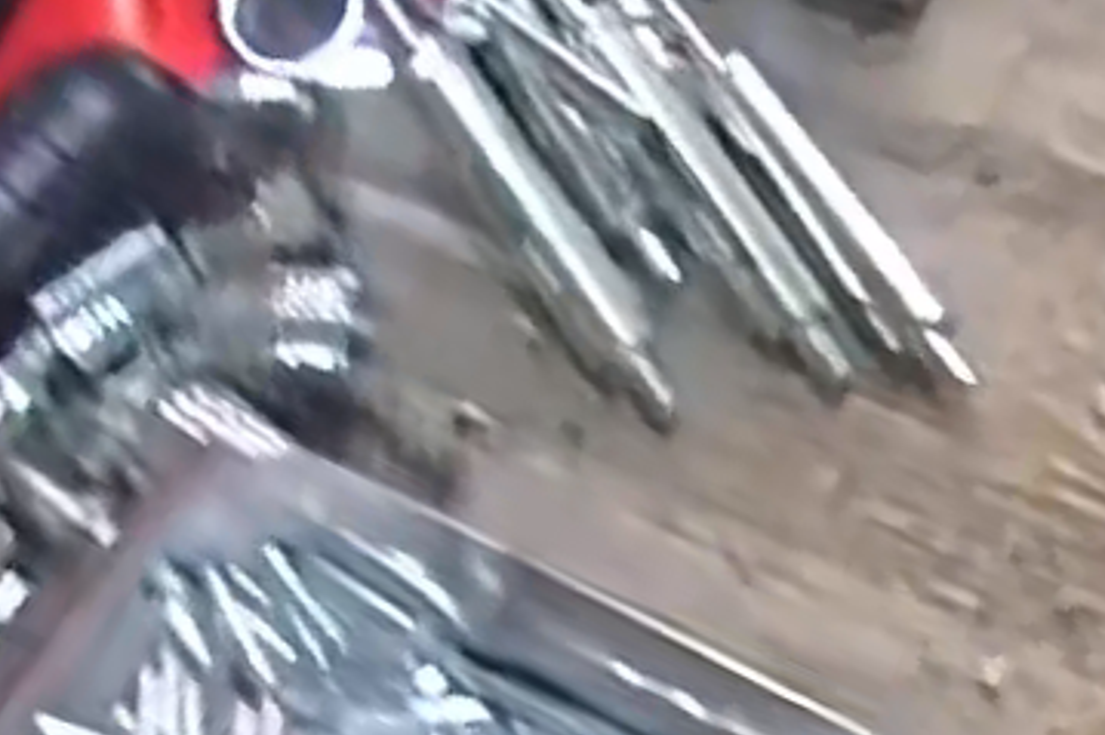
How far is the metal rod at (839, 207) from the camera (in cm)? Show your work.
Edges: (717, 74), (970, 394)
Physical span ≈ 9.4 cm
Apparent span = sqrt((970 - 717)^2 + (394 - 74)^2) = 408 px
Focal length ≈ 1740 px
Depth = focal length * physical span / apparent span = 1740 * 9.4 / 408 = 40.1 cm
